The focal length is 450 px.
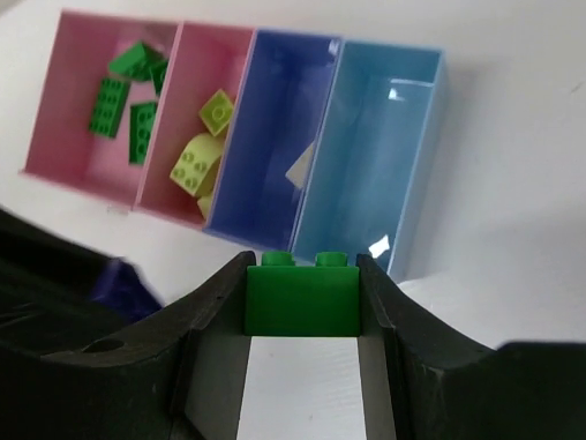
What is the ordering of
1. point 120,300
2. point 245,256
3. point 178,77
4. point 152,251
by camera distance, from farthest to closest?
point 152,251
point 178,77
point 120,300
point 245,256

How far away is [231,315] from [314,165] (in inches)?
8.91

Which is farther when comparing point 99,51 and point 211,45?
point 99,51

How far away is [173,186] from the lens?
42.1 cm

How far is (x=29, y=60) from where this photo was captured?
22.30 inches

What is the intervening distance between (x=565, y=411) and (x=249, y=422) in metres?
0.424

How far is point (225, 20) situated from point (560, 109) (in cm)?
32.0

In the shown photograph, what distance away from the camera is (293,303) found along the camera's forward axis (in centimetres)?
12.4

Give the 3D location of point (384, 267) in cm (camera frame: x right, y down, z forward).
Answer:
(7.5, 3.9, 36.9)

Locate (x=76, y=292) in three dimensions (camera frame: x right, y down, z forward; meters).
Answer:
(-0.095, 0.032, 0.207)

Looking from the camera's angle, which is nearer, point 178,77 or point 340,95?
point 340,95

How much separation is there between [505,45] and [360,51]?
0.391ft

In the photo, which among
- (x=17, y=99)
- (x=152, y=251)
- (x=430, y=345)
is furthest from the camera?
(x=17, y=99)

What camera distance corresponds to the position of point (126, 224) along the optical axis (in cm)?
48.8

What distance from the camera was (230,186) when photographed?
371mm

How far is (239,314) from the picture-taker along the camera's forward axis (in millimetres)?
120

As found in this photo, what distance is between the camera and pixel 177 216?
382mm

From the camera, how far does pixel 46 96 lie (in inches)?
17.79

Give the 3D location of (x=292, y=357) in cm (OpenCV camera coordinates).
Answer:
(0.0, 12.0, 40.2)

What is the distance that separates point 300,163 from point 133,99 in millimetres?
228

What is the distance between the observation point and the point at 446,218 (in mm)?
354

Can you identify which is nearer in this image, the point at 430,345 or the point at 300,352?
the point at 430,345

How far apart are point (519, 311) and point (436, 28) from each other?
23.7cm
